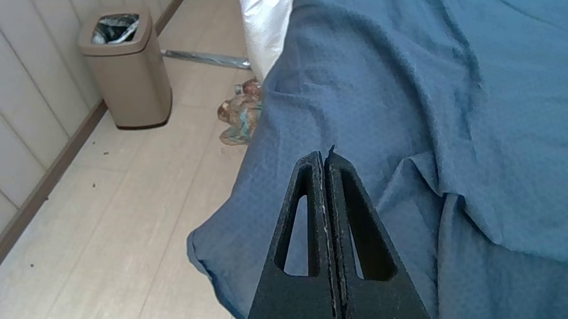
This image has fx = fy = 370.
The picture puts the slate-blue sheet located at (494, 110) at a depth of 34.7cm.
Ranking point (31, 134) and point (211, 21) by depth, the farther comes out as point (211, 21).
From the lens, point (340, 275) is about 8.2cm away.
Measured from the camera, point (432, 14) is 45.1cm away.
